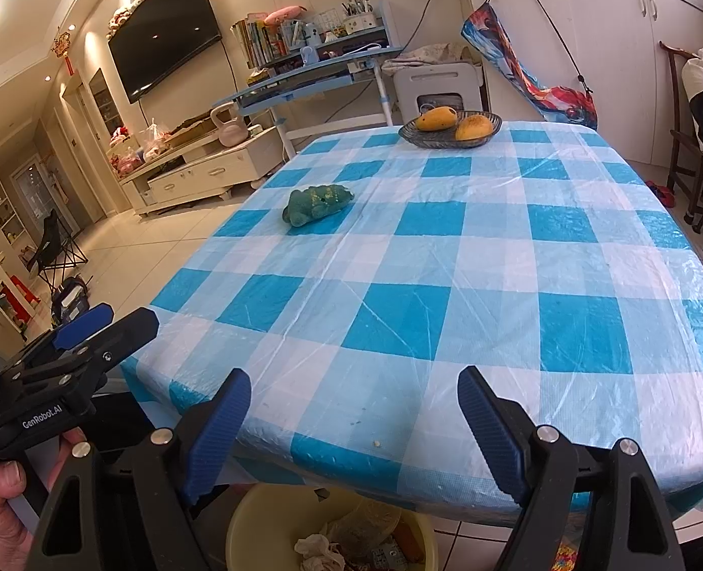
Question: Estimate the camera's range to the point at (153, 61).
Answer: 149.3 cm

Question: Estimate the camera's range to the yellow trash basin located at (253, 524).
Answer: 26.8 cm

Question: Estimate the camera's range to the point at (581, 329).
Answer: 13.7 cm

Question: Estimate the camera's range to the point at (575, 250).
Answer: 18.1 cm

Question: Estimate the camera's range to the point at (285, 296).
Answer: 22.8 cm

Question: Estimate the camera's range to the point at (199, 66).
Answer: 152.5 cm

